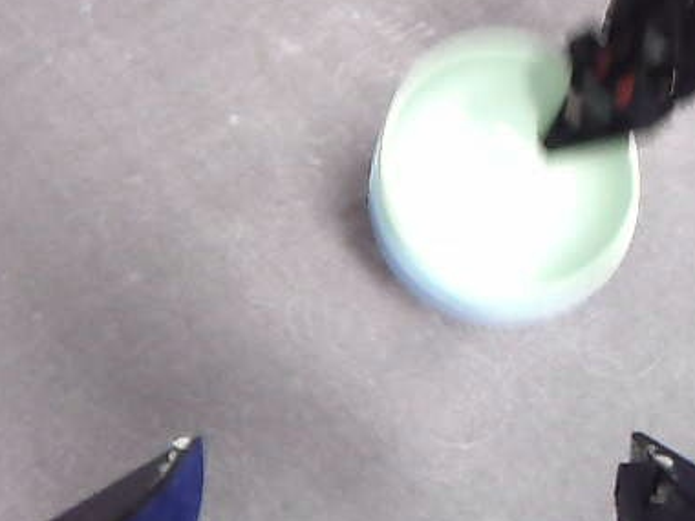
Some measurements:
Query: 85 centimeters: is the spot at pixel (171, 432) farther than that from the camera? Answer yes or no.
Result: no
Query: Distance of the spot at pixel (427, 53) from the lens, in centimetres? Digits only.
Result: 60.3
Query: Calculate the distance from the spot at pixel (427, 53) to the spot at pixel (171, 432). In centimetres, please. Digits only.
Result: 32.3
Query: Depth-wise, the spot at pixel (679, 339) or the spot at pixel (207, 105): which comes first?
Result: spot at pixel (679, 339)
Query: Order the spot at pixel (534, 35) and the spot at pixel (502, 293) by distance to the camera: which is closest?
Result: spot at pixel (502, 293)
